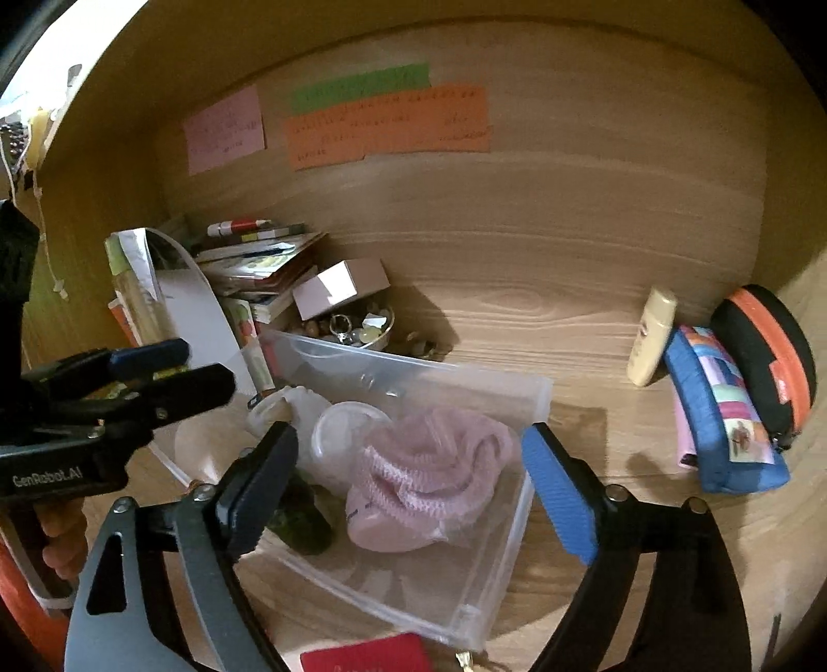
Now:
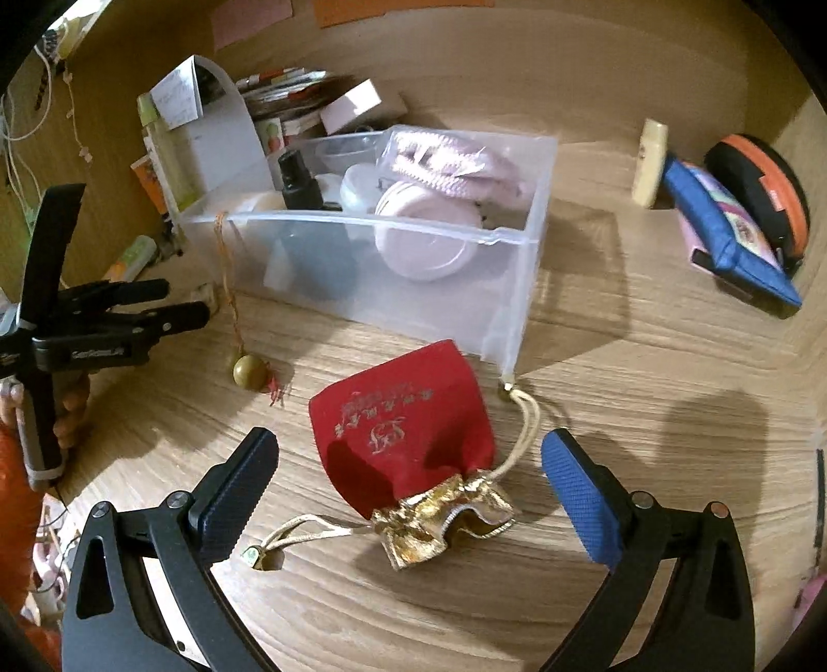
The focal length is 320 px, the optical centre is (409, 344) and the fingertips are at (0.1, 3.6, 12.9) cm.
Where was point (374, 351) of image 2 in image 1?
[351, 616]
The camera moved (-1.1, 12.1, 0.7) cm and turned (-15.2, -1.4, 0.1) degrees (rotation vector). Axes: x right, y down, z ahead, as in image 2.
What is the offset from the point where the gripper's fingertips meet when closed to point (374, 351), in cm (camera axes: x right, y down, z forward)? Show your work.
Same point in image 1: (351, 616)
Lens distortion: too large to triangulate
Depth by eye ~ 17.2 cm
Right of the camera = (x - centre x) * depth / focal length = (374 - 409) * 17.2 / 320 = -1.9 cm
Down from the camera = (y - centre y) * depth / focal length = (351 - 344) * 17.2 / 320 = 0.4 cm
From the fingertips = (right, down, depth) - fingertips = (-1.9, 0.4, 17.2) - (0.1, 3.6, 12.9) = (-2.0, -3.2, 4.3) cm
Would closing now pinch that exact spot? no
